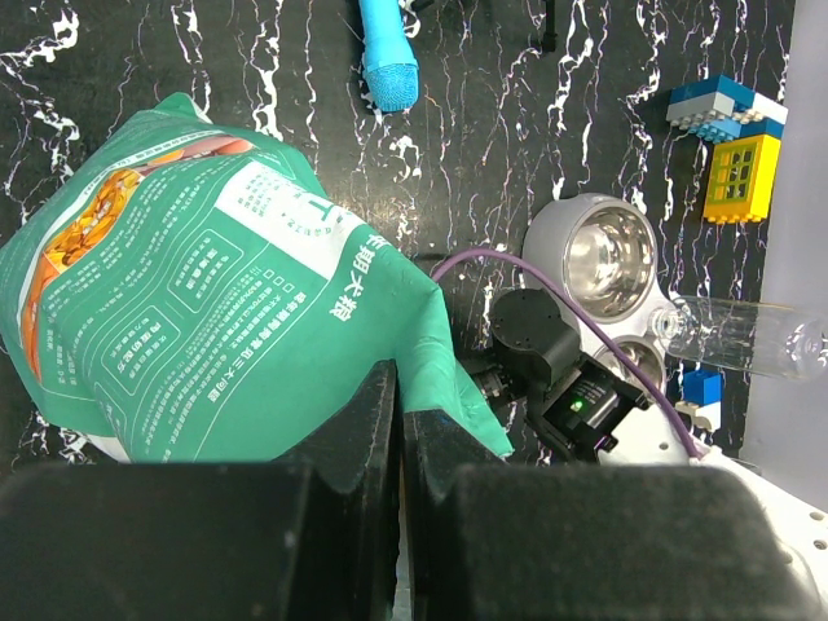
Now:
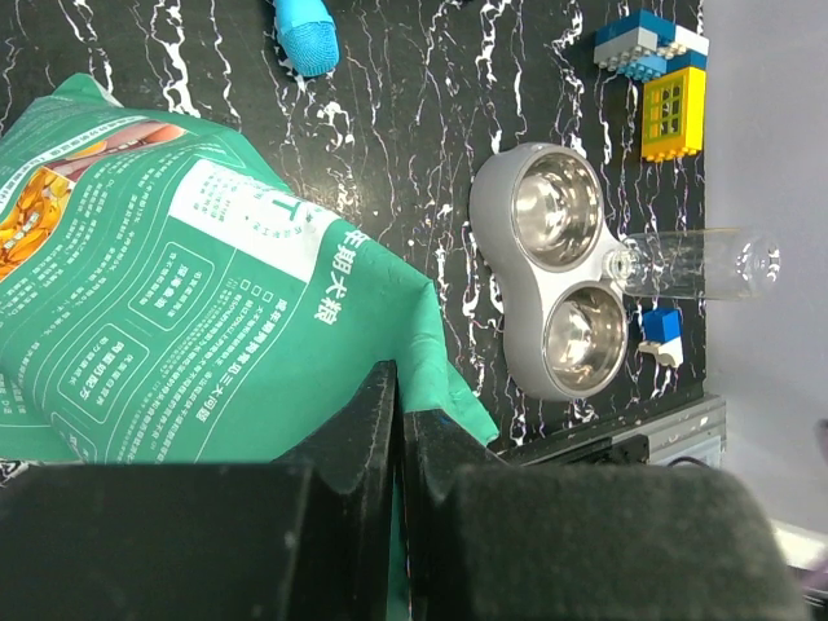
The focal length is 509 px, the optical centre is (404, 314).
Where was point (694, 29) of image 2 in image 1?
[774, 95]
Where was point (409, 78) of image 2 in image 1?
[481, 120]
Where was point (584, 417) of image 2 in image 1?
hidden
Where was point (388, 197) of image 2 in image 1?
[446, 231]
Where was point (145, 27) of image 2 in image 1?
[245, 54]
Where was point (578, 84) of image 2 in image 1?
[648, 140]
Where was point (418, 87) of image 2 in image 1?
[489, 129]
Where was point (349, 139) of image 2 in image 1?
[417, 172]
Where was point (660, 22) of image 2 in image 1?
[739, 88]
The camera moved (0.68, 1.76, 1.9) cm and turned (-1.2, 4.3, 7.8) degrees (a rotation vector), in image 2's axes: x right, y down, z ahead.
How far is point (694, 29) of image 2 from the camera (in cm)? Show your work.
Match in image 1: (774, 95)
Lens distortion: small
Without the rotation = (774, 95) rotated by (1.2, -4.3, -7.8) degrees = (690, 49)
Parallax in y = 49 - 29 = 20 px
Pixels from centre = 49 - 314 = -265 px
Depth = (focal length · move down - pixels from centre · move ahead) / parallax = (509 · 1.76 - (-265) · 1.9) / 20 = (895.84 - (-503.5)) / 20 = 1399.34 / 20 = 70.0 cm
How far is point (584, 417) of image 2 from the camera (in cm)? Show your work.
Match in image 1: hidden, so can't triangulate
Estimated depth ≈ 67.1 cm
